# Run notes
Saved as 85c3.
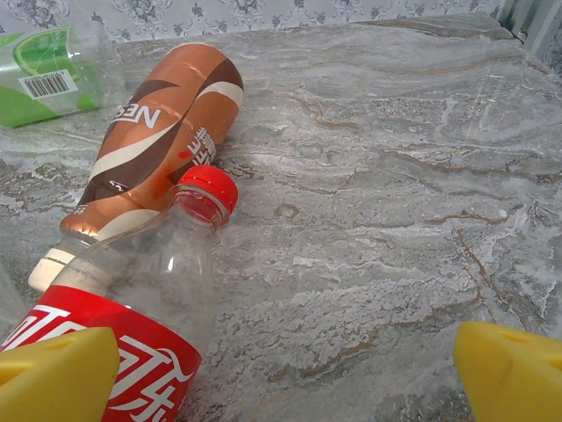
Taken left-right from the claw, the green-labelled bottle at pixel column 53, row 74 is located 17.0 cm left.
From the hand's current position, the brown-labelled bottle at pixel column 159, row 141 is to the left.
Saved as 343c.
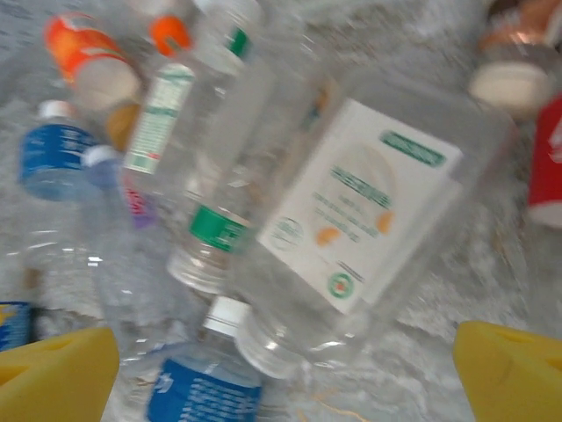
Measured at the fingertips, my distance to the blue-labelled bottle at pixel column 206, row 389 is 10.7 cm.
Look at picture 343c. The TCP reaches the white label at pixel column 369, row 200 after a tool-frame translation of 3.9 cm right, 0.9 cm up and 7.6 cm forward.
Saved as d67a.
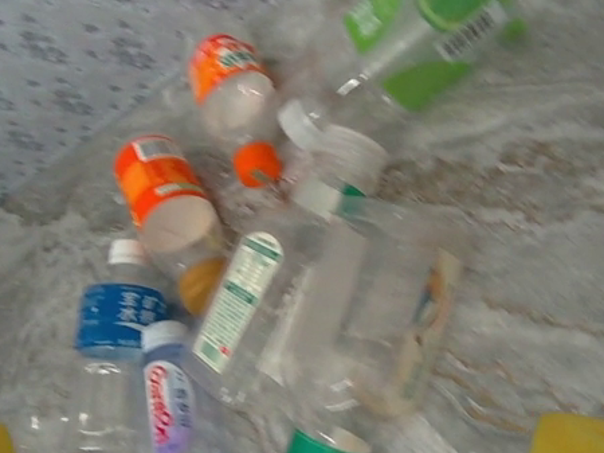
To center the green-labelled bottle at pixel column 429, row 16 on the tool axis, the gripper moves 8.0 cm right and 6.4 cm up.
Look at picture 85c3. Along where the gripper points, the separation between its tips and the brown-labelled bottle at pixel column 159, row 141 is 11.1 cm.
